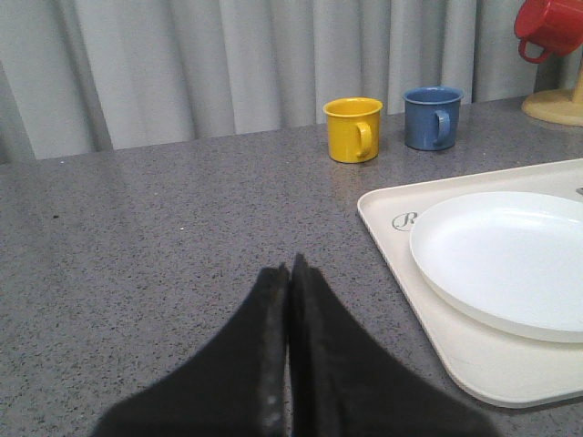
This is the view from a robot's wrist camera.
Pixel (561,172) and the tray at (392,228) are 22 centimeters apart.
Of the tray at (392,228) and pixel (436,117), the camera is farther from pixel (436,117).
The depth of pixel (561,172) is 51 centimeters.
Pixel (532,158) lies at roughly 56 centimeters from the camera.
Seen from the camera, pixel (45,14) lies at a depth of 64 centimeters.
The estimated depth of pixel (563,170) from the camera is 51 centimeters.
From the lens, pixel (458,267) is about 38 centimeters away.
